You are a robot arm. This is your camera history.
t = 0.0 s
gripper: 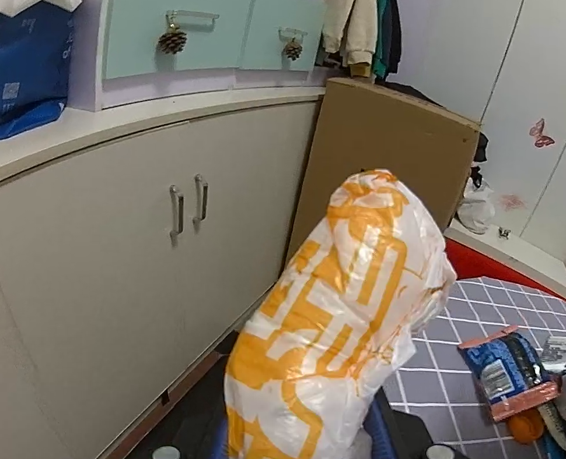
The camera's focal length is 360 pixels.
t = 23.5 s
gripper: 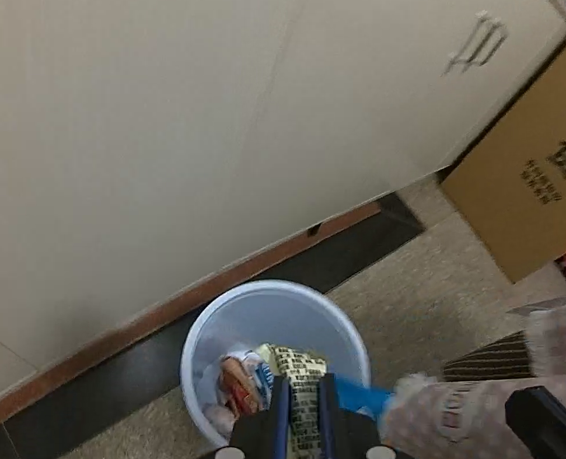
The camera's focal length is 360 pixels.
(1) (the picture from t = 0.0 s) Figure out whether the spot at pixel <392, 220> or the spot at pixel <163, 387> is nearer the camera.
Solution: The spot at pixel <392, 220>.
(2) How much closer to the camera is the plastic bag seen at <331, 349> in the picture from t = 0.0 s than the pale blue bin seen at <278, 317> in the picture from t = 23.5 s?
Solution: 43.3cm.
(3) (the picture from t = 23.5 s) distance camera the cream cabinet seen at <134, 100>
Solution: Around 25.7cm.
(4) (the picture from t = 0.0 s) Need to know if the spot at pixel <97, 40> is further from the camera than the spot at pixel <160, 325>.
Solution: No.
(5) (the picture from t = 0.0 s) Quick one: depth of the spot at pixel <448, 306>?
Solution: Around 32.7cm.
